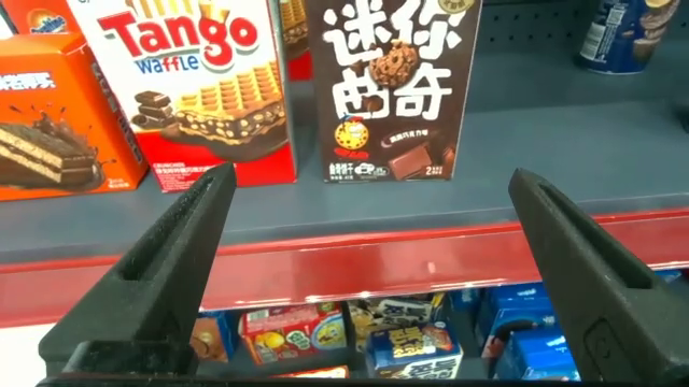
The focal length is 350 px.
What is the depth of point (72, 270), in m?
0.20
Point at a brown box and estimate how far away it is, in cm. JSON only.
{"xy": [391, 46], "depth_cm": 18.5}
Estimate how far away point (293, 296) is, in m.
0.21
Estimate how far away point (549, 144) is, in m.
0.27
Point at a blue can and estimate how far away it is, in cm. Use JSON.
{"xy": [630, 22], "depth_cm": 34.6}
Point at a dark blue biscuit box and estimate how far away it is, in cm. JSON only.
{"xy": [412, 353], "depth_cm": 40.1}
